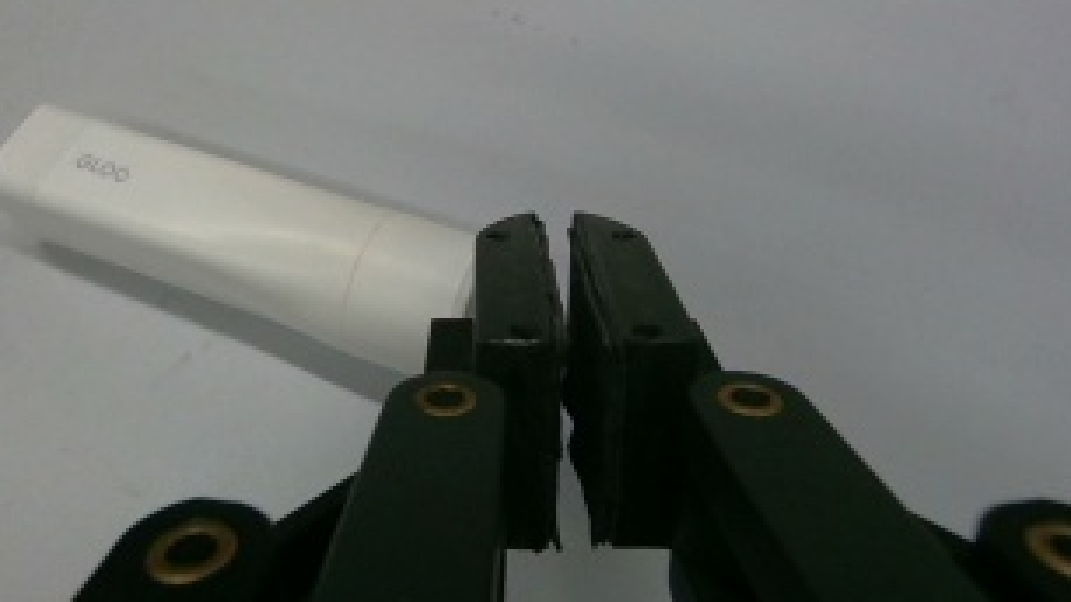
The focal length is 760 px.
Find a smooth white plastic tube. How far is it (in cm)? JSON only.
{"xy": [348, 271], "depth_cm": 11.6}
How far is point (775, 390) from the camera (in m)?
0.071
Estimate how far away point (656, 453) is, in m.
0.075
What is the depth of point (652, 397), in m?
0.074
